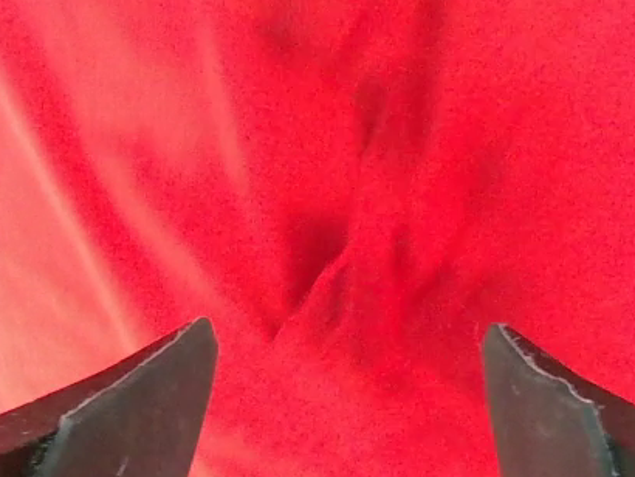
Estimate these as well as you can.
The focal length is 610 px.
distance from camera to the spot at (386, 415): 0.20 m
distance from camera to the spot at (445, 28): 0.17 m
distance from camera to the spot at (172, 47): 0.21 m
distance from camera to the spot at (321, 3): 0.19 m
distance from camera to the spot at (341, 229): 0.19 m
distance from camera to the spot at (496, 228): 0.17 m
